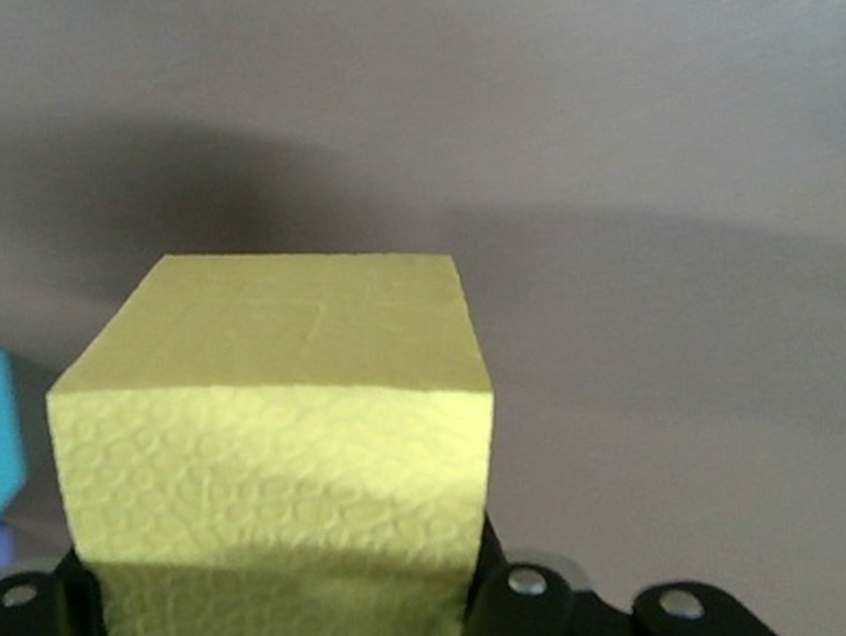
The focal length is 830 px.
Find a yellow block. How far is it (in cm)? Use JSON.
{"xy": [273, 428], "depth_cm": 11.0}
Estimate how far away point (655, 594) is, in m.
0.110
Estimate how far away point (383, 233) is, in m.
0.274
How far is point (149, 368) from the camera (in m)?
0.116
